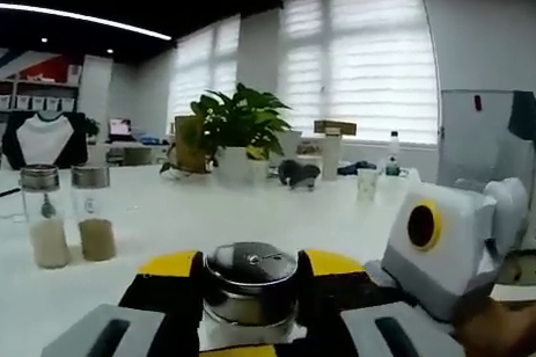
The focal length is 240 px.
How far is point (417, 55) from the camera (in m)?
1.760
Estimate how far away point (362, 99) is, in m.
2.127
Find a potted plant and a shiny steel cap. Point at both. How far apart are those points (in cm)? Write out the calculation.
Potted plant: at (241, 124), depth ≈ 84.5 cm
Shiny steel cap: at (85, 176), depth ≈ 23.9 cm
Gap in the image plane ≈ 19.2 cm
Depth gap = 84.5 − 23.9 = 60.6 cm
Distance = √(gap in the image plane² + depth gap²) = √(19.2² + 60.6²) = 63.6 cm
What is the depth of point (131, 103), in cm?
485.2
